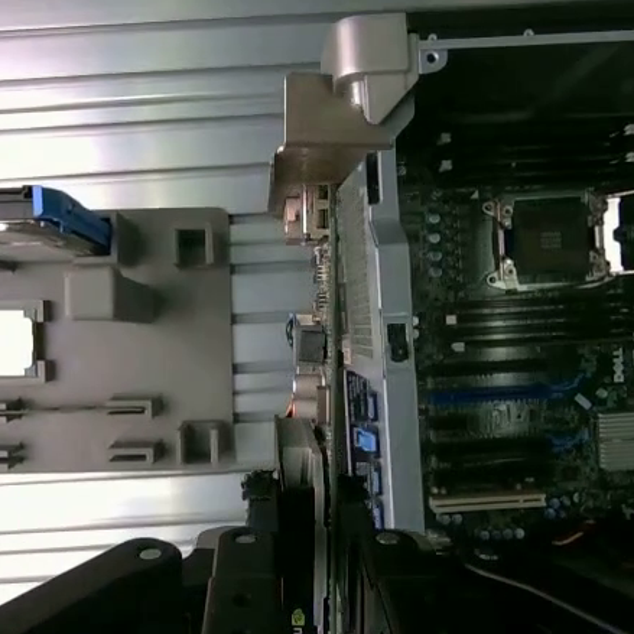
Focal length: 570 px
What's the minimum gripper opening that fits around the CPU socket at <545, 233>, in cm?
It measures about 8.4 centimeters.
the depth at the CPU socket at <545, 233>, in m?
Its depth is about 0.440 meters.
